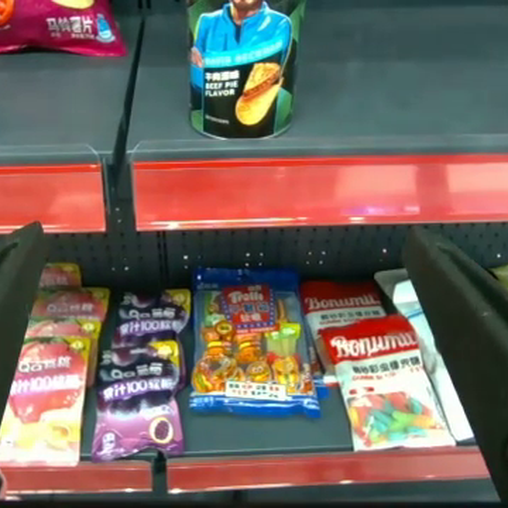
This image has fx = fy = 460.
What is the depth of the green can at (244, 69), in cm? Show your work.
Actual size: about 5.8 cm
Edges: (189, 69), (294, 69)
Apparent size = 294 - 189 = 105 px
Distance = focal length * actual size / apparent size = 460 * 5.8 / 105 = 25.4 cm
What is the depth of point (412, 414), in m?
0.567
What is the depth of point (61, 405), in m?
0.554
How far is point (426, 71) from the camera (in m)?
0.359
